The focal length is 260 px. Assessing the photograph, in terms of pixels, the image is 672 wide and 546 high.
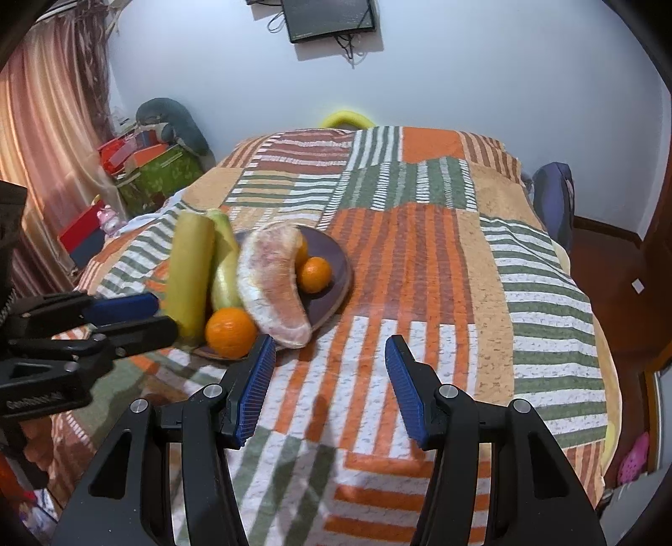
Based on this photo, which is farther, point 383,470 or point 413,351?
point 413,351

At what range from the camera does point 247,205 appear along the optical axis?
0.417 meters

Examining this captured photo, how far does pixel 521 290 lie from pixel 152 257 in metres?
0.480

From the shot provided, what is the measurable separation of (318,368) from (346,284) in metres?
0.078

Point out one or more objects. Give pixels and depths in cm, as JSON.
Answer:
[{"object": "pomelo segment", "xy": [269, 283], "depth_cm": 19.1}]

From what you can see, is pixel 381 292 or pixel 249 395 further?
pixel 381 292

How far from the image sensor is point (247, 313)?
179 millimetres

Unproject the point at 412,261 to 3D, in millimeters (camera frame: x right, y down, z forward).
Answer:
(84, -18, 253)

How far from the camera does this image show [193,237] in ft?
0.601

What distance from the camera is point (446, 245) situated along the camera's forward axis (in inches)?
10.31

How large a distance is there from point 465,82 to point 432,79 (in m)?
0.157

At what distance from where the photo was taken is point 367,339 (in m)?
0.199

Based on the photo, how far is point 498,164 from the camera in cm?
35.0

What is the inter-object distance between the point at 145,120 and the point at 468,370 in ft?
6.322

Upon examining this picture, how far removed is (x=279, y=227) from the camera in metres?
0.210

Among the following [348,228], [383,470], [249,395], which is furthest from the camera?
[348,228]

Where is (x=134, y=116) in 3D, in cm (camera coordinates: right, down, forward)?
(-142.3, -118.3, 120.7)

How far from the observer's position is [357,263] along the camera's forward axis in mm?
266
